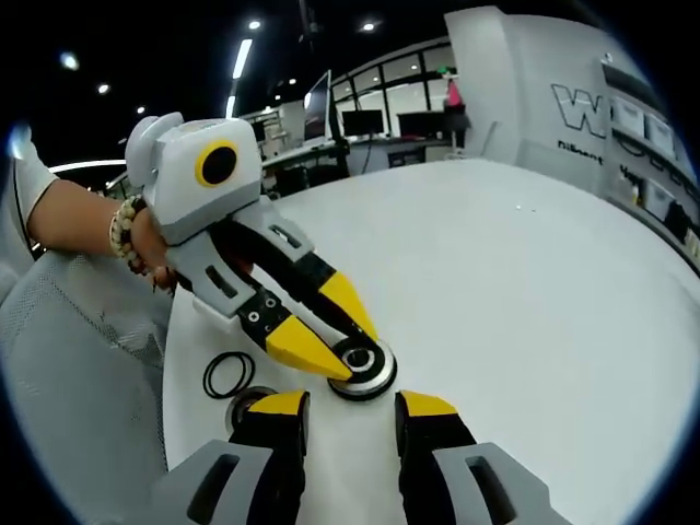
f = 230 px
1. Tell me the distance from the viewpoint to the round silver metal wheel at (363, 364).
Around 0.125 m.
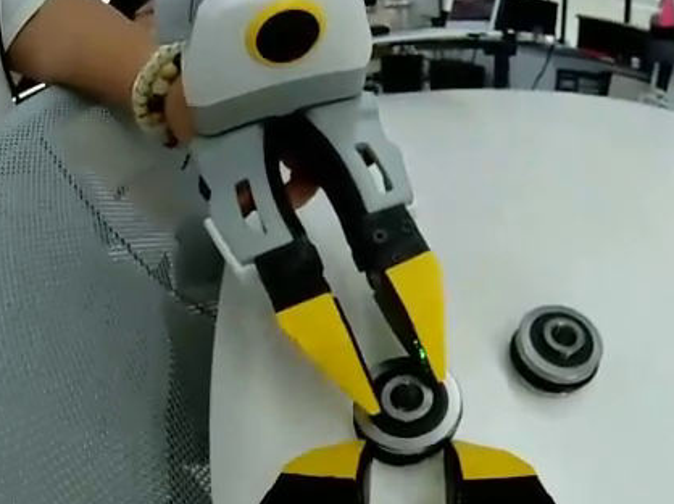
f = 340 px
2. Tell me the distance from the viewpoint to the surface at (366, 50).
Around 0.116 m.
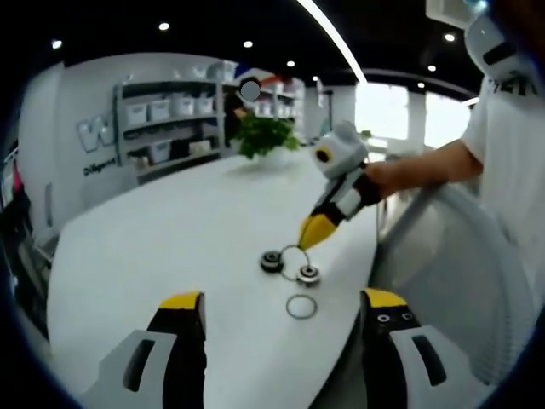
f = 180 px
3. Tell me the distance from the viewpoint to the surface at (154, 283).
Around 0.258 m.
